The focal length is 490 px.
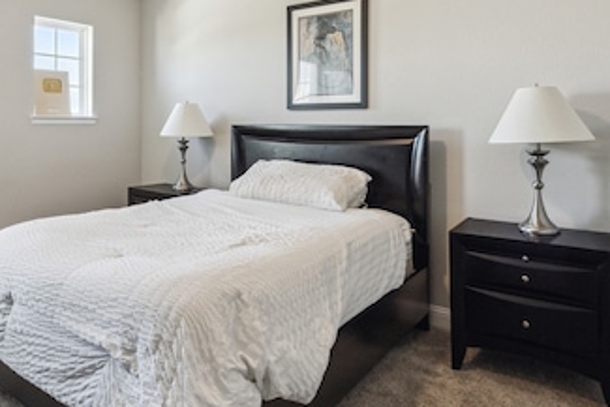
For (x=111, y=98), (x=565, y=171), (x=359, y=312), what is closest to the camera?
(x=359, y=312)

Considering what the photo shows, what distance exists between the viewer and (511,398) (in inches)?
96.8

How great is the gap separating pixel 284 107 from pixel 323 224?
55.9 inches

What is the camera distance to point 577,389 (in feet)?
8.40

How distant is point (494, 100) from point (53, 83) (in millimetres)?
3227

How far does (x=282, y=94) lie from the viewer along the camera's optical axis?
356cm

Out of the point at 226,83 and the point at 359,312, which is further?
the point at 226,83

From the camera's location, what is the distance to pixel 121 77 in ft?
13.7

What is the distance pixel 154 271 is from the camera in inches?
62.4

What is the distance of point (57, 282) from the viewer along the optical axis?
1.60 metres

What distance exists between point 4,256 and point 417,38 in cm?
254

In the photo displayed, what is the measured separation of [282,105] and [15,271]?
7.51 ft

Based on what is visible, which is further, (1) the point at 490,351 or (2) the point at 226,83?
(2) the point at 226,83

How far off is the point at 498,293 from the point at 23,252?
6.98 ft

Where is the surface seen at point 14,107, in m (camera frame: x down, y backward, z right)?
(-0.72, -3.36, -2.22)

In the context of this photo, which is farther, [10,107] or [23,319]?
[10,107]

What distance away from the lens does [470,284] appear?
2.61m

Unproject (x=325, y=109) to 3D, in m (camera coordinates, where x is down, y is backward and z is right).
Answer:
(-0.67, -3.40, 0.13)

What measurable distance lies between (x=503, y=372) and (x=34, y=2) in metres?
3.89

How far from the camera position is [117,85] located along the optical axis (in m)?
4.14

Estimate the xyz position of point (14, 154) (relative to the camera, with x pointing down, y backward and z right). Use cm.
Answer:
(-37, -342, -222)

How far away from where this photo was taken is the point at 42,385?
1.68 m

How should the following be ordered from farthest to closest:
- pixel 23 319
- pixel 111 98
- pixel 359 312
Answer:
pixel 111 98 > pixel 359 312 > pixel 23 319
